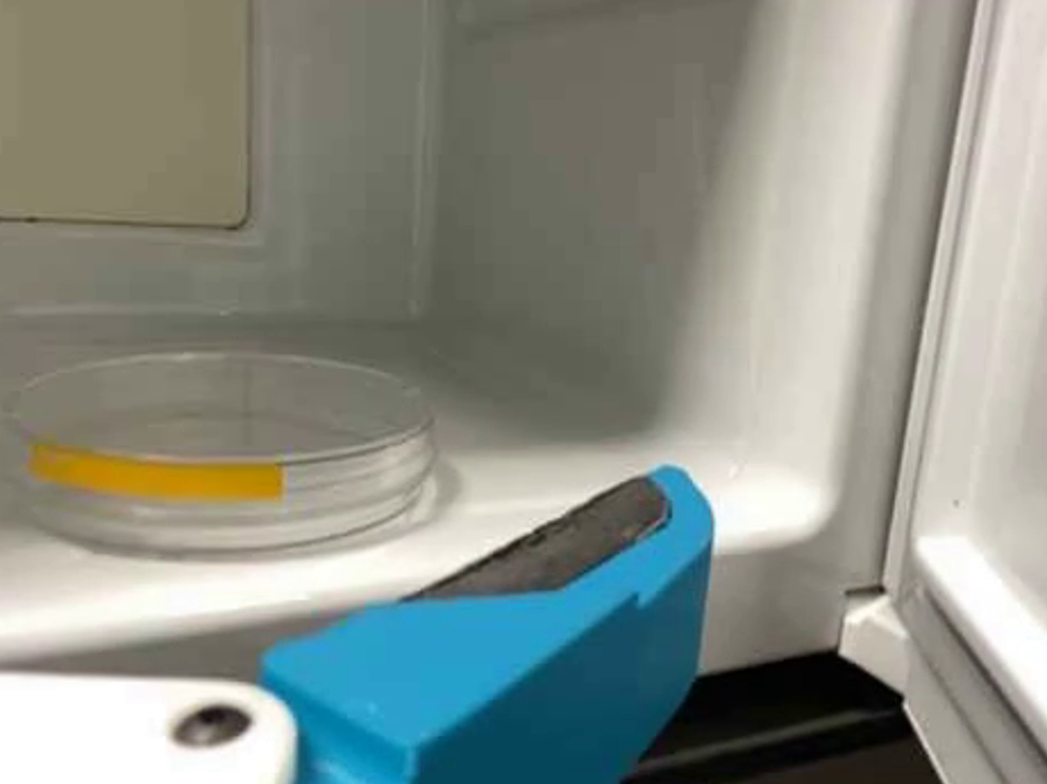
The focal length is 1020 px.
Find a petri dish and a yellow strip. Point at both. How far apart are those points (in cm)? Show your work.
Petri dish: pixel (173, 476), depth ≈ 18.8 cm
Yellow strip: pixel (98, 473), depth ≈ 18.9 cm
Gap in the image plane ≈ 1.4 cm
Depth gap = 18.9 - 18.8 = 0.1 cm
Distance = sqrt(gap in the image plane^2 + depth gap^2) = sqrt(1.4^2 + 0.1^2) = 1.4 cm
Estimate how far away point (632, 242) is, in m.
0.313
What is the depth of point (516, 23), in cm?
38.3
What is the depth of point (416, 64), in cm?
43.7
